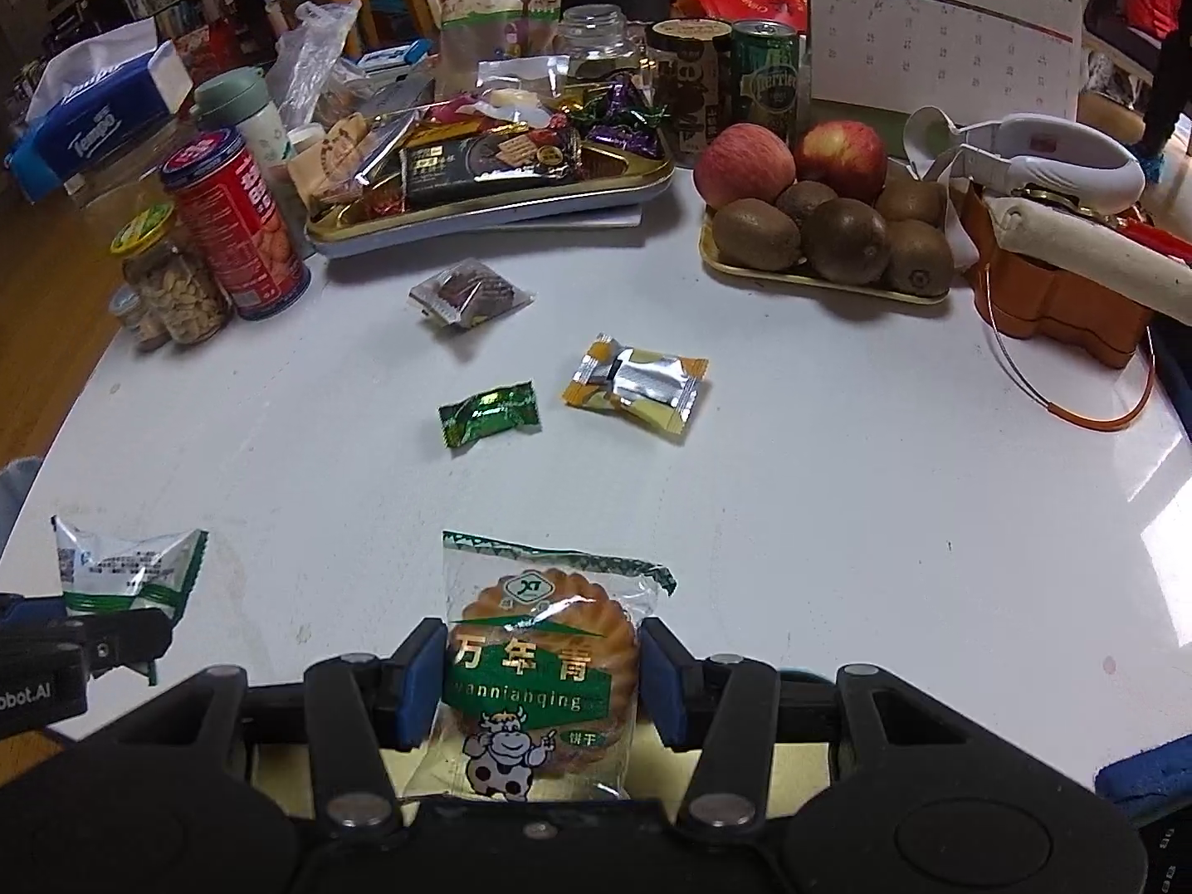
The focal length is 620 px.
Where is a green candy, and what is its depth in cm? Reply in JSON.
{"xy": [511, 406], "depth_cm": 36.5}
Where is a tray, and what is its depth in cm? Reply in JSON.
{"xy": [622, 178], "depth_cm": 41.9}
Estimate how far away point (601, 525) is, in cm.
32.5
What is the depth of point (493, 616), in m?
0.140
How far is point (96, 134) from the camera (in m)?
0.360
